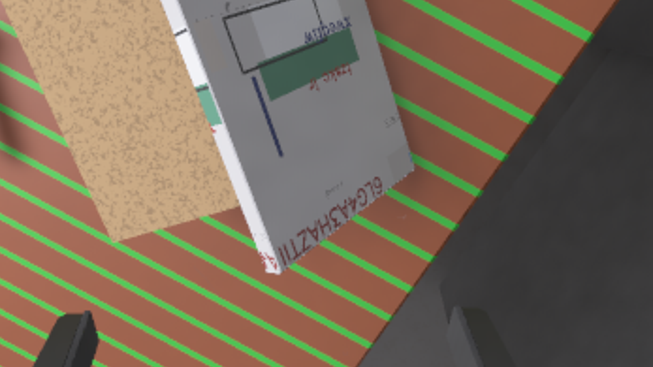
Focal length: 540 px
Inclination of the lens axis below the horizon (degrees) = 71
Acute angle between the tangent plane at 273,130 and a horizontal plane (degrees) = 55
